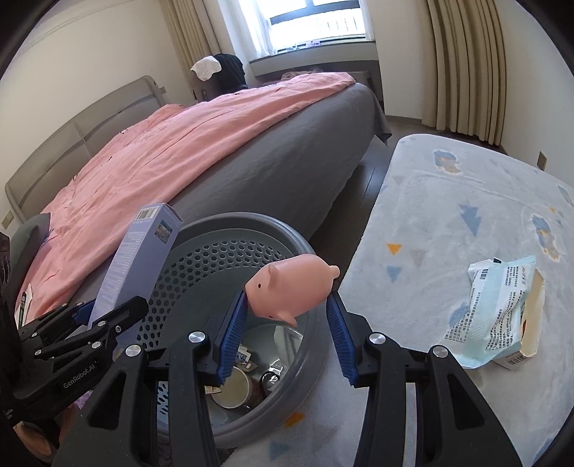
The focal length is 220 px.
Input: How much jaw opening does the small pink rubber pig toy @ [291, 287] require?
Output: 3.2 centimetres.
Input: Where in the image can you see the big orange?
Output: Not in this picture.
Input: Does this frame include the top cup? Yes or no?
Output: No.
